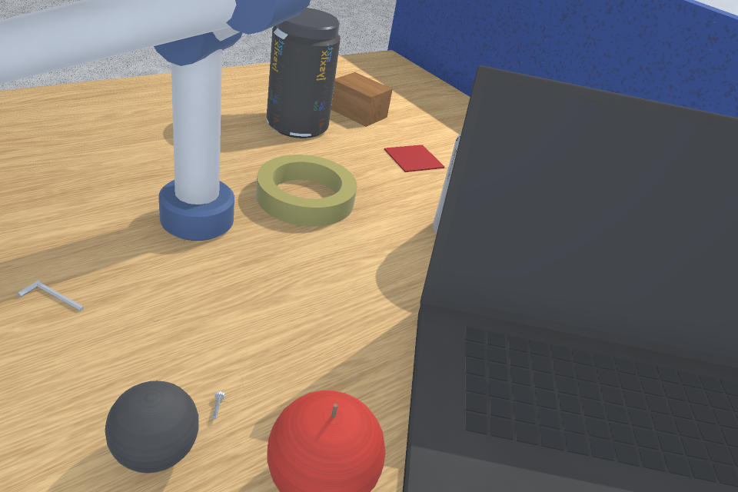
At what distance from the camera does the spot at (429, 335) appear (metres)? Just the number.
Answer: 0.528
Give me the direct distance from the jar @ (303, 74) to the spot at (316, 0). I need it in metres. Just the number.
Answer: 3.290
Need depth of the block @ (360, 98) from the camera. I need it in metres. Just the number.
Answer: 0.843
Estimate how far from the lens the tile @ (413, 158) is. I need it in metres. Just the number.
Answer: 0.801
